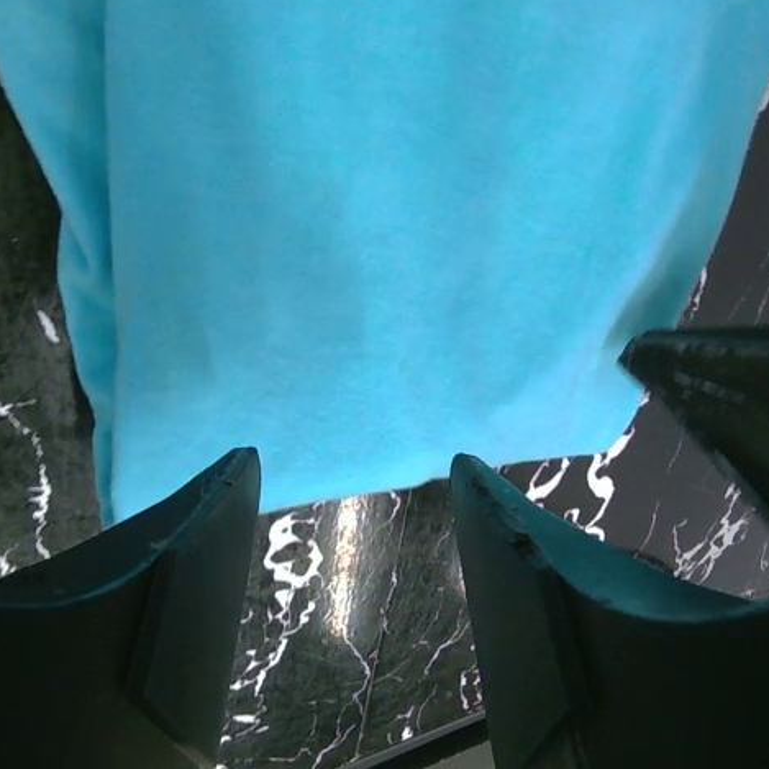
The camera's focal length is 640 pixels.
Prompt: What advance is still needed to bring the fingertips level with the turquoise cloth at (377, 218)? Roughly is fine. Tell me briefly.
Response: Still 6 centimetres.

Prompt: For this frame, decide whether the end effector is aligned with the turquoise cloth at (377, 218) to within 4 centimetres.
Response: Yes.

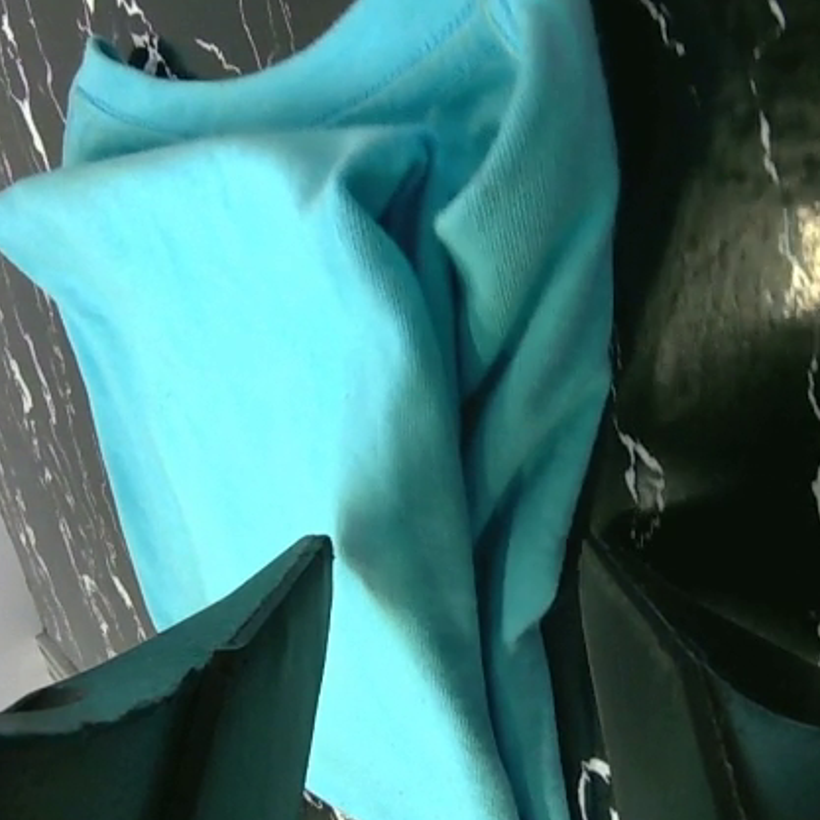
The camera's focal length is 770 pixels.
Prompt: What advance is still needed to bring the fingertips level with the turquoise cloth at (323, 268)? Roughly is fine. Tell me briefly.
Response: Still 3 centimetres.

